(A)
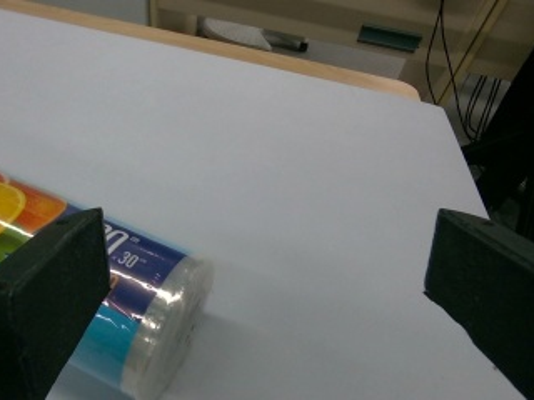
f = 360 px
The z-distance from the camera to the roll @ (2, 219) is 0.124 m.
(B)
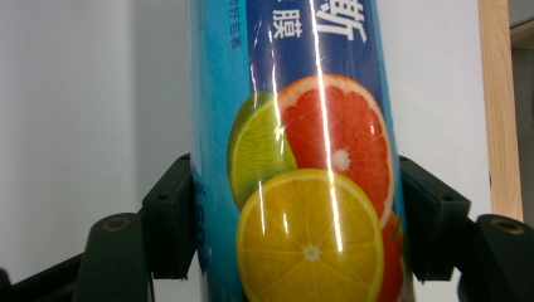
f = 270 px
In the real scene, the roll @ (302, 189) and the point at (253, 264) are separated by 0.021 m, point to point.
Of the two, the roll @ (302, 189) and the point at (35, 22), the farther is the point at (35, 22).
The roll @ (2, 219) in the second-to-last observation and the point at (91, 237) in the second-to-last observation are 0.073 m apart.
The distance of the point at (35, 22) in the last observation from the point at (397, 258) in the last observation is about 0.243 m.
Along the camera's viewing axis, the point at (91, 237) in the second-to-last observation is 0.078 m out.
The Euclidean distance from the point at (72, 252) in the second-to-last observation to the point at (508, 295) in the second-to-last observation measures 0.086 m.
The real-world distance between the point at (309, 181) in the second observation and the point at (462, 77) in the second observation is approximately 0.346 m.
